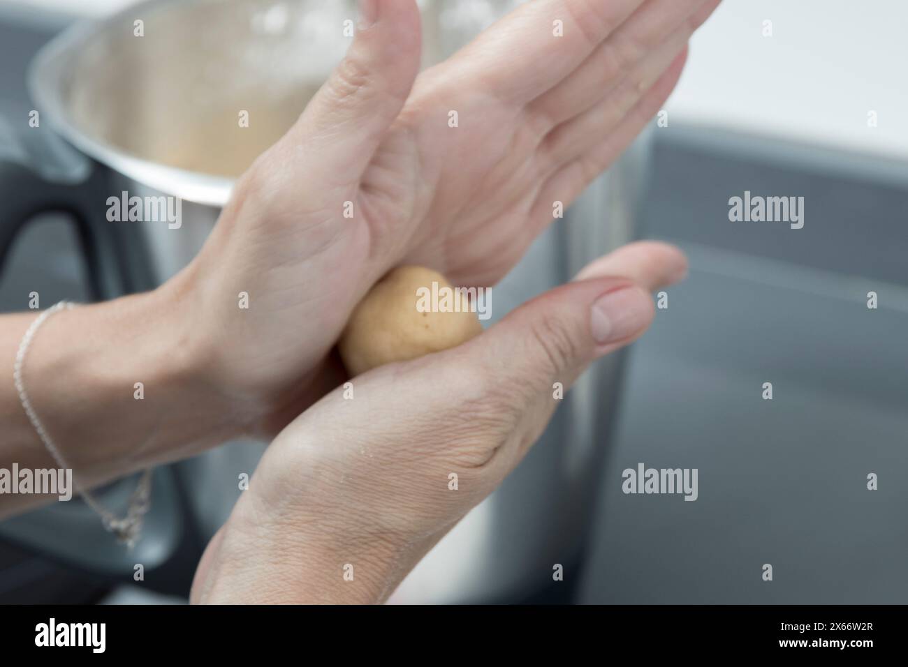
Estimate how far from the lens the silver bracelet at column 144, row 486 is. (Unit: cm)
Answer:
around 51.3 centimeters
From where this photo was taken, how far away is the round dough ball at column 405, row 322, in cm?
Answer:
around 43.6 centimeters
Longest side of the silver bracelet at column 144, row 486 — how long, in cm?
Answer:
around 7.5 centimeters
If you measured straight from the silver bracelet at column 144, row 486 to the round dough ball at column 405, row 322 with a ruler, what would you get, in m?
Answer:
around 0.128 meters
